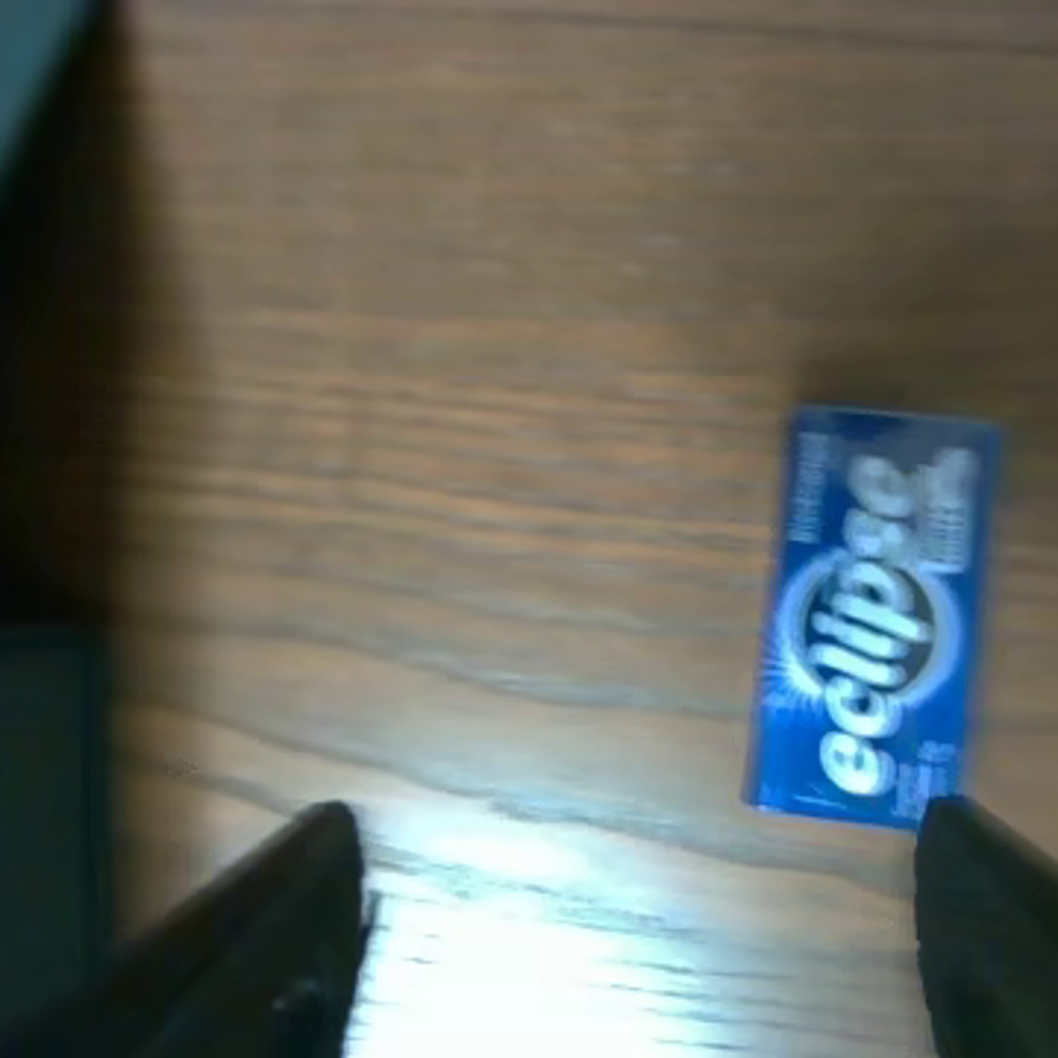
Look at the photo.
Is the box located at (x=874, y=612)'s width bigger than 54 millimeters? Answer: Nope.
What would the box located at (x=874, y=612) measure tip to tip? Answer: Approx. 75 millimeters.
